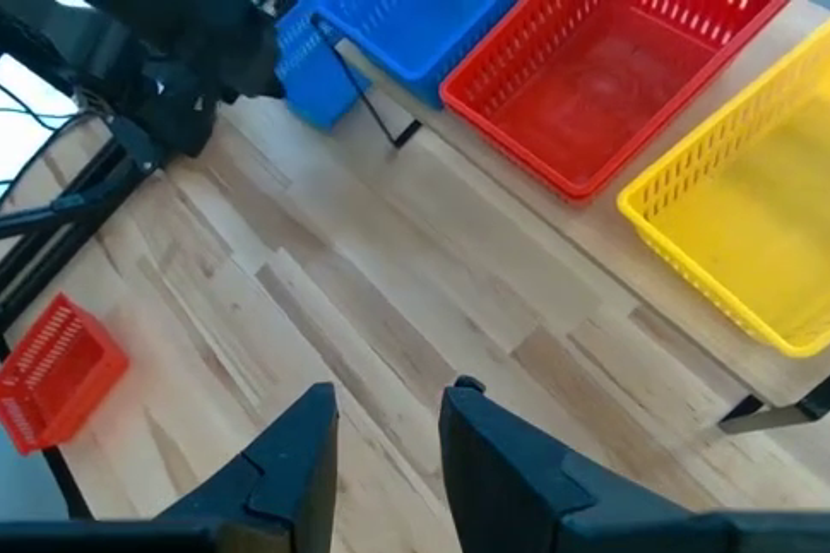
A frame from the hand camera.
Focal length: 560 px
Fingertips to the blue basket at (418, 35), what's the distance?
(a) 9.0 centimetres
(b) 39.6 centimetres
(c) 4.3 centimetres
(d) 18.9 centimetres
(b) 39.6 centimetres
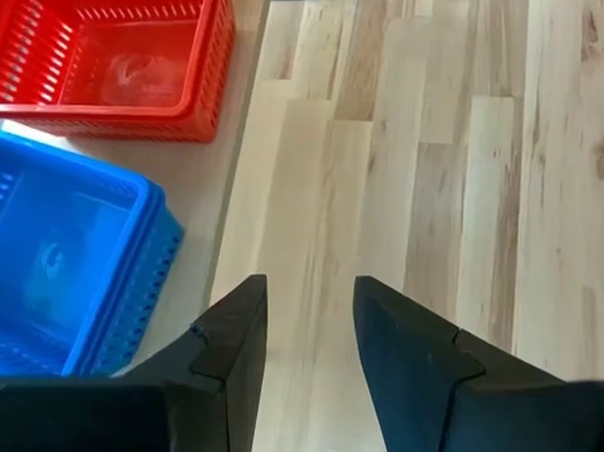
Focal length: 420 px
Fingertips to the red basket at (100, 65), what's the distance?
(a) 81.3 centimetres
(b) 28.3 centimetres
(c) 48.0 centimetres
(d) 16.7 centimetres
(b) 28.3 centimetres
